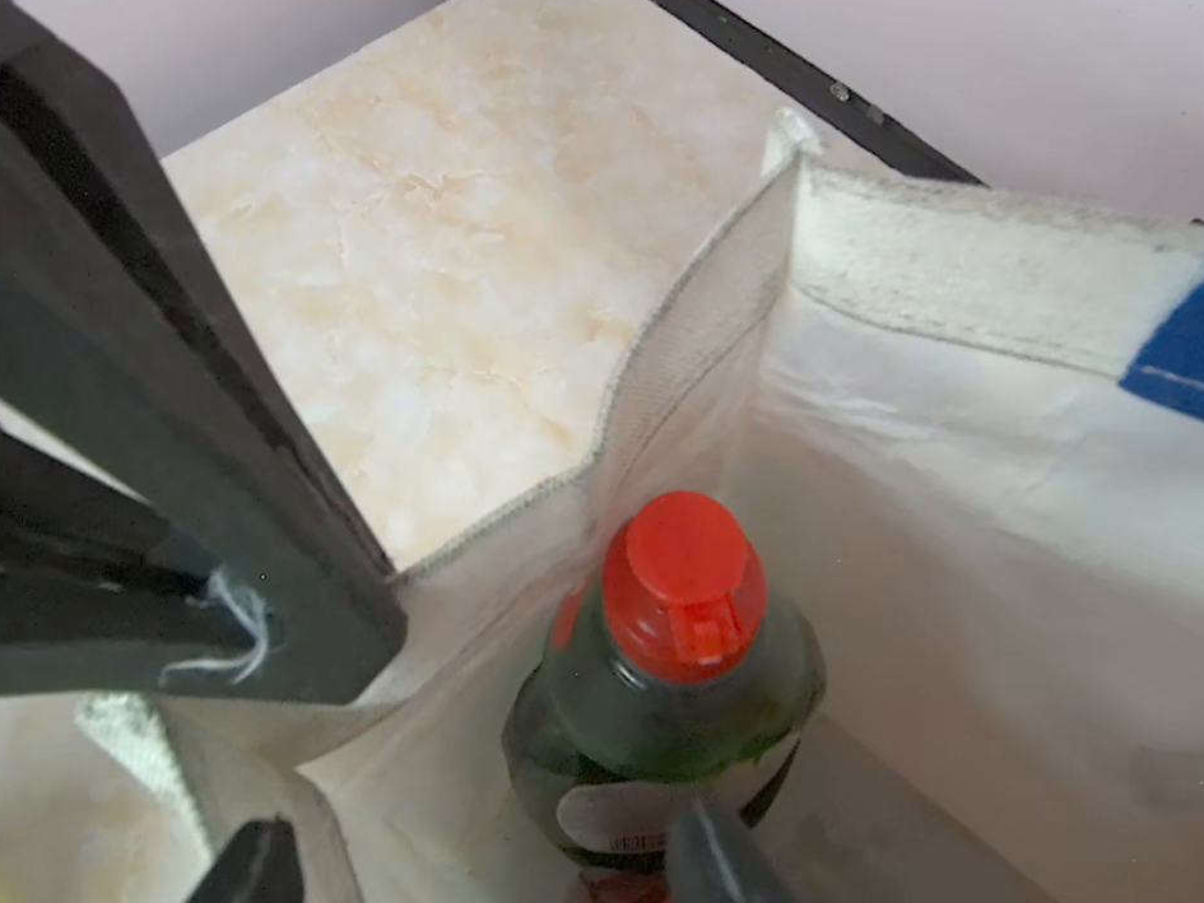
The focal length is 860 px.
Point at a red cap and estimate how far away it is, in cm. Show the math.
Pixel: (682, 571)
Opposite edges: (622, 529), (745, 652)
Apparent size = sqrt((745 - 622)^2 + (652 - 529)^2) = 174 px
Real size: about 3.0 cm
Distance from the camera = focal length * real size / apparent size = 860 * 3.0 / 174 = 14.8 cm
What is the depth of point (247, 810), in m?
0.12
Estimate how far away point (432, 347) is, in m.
0.44
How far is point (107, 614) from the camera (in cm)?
10.7
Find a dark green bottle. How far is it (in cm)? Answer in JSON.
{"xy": [673, 687], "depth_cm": 16.1}
